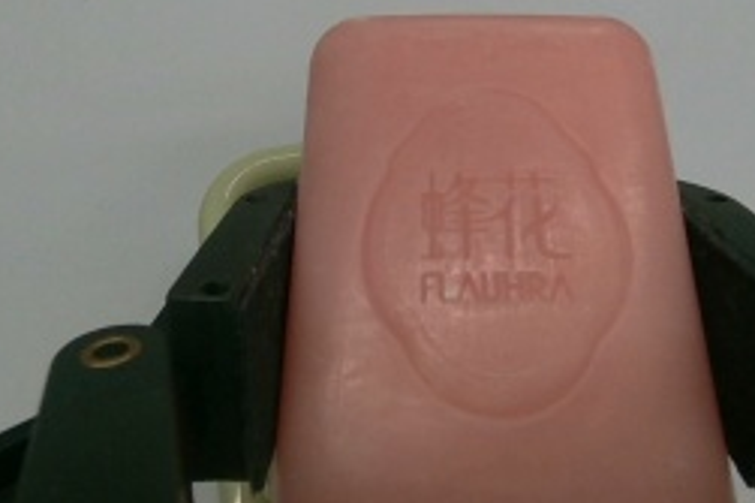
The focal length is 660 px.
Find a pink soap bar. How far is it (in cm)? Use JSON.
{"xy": [500, 417], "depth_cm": 7.2}
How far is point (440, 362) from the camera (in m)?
0.075
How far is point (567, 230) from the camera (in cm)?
8.1
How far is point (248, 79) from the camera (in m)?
0.220
